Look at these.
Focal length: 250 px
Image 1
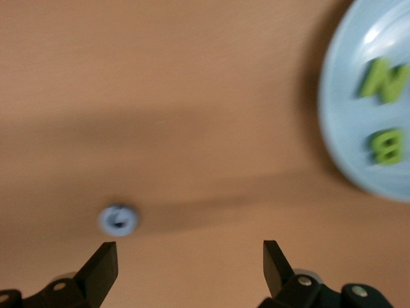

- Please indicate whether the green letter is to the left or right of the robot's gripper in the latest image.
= right
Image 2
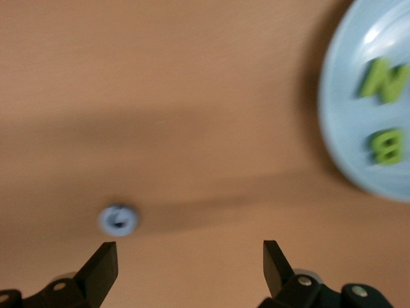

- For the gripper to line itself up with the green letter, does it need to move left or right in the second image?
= right
